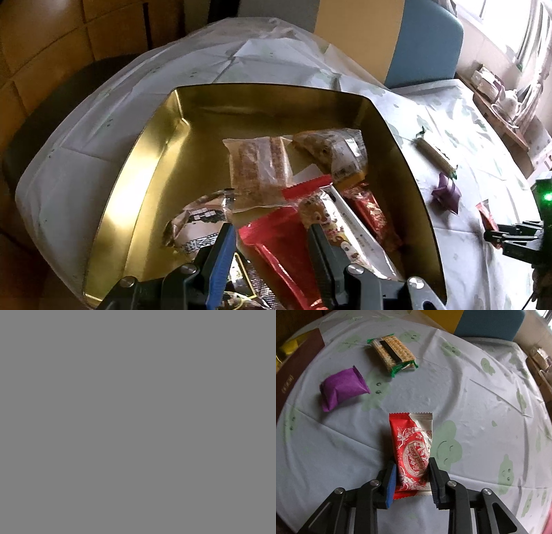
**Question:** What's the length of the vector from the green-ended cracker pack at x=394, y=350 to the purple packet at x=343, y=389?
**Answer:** roughly 10.4 centimetres

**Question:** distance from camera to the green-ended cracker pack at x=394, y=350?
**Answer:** 16.8 centimetres, roughly.

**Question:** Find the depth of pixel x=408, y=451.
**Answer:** Roughly 11.2 centimetres from the viewpoint.

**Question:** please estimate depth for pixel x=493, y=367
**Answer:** 23.4 centimetres, roughly.

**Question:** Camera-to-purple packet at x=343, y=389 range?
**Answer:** Roughly 12.0 centimetres from the viewpoint.

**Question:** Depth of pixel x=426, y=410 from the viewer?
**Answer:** Depth: 15.4 centimetres.

